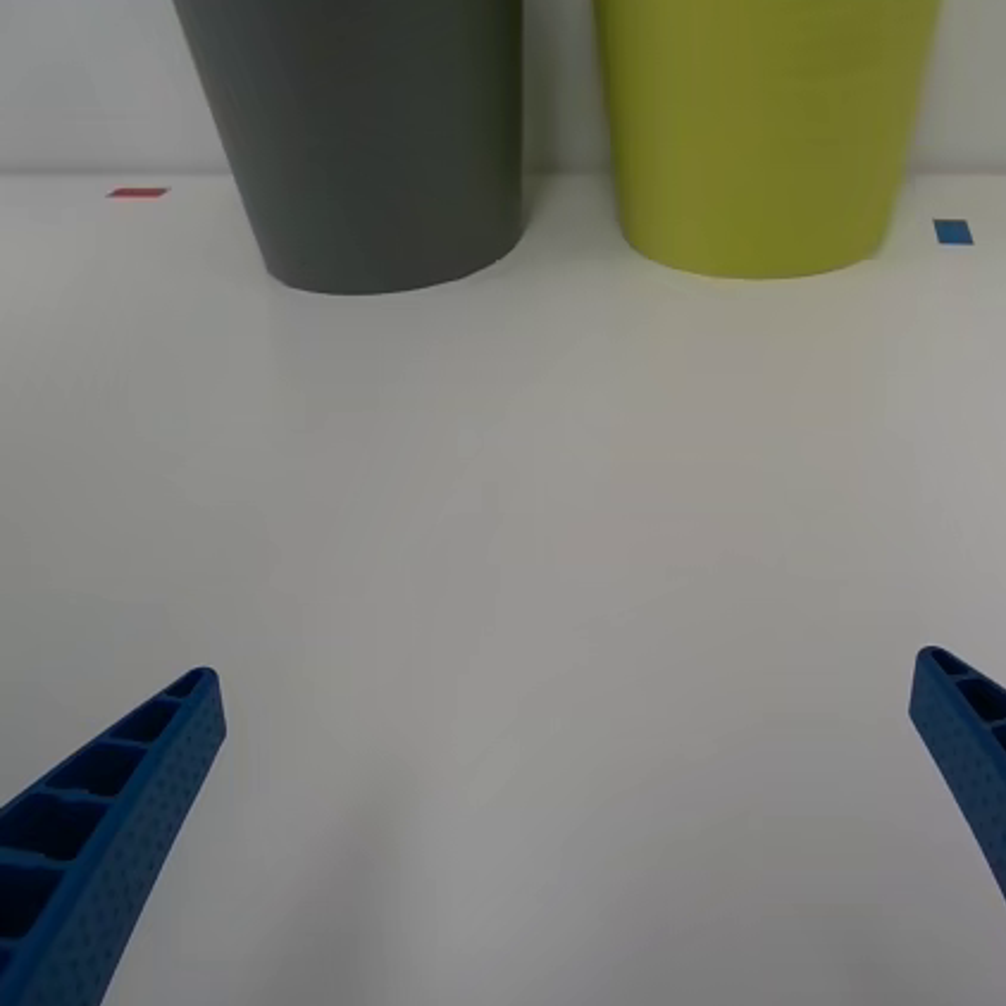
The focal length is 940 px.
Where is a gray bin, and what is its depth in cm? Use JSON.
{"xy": [351, 22], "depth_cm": 42.6}
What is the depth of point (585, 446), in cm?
37.7
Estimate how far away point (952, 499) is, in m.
0.34
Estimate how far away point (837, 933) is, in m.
0.21
